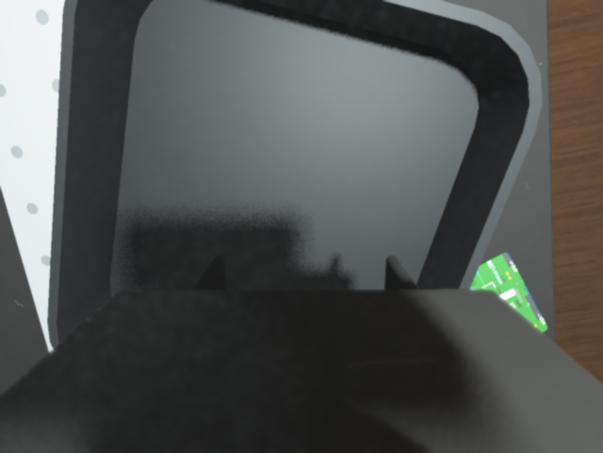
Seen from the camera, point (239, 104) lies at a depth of 285mm.
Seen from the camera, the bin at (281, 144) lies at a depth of 292mm.
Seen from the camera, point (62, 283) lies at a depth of 261mm.
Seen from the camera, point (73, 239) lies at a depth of 261mm.
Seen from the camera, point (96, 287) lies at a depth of 311mm.
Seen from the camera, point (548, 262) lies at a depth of 313mm.
